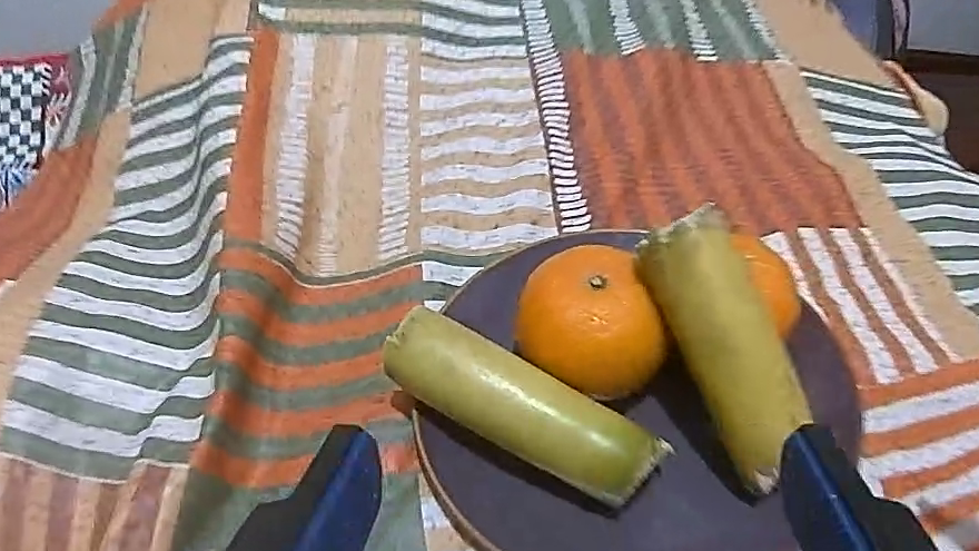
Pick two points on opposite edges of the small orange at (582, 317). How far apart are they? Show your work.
True size ≈ 6.5 cm
Edge pixels: (553, 254), (620, 397)
Size in pixels = √((620 − 553)² + (397 − 254)²) = 158 px
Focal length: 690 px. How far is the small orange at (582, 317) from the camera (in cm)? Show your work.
Distance from the camera = focal length × true size ÷ size in pixels = 690 × 6.5 ÷ 158 = 28.4 cm
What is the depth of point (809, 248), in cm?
37.5
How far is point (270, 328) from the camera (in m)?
0.296
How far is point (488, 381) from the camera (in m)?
0.251
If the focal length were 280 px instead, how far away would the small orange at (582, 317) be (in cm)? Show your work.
Distance from the camera = focal length × true size ÷ size in pixels = 280 × 6.5 ÷ 158 = 11.5 cm
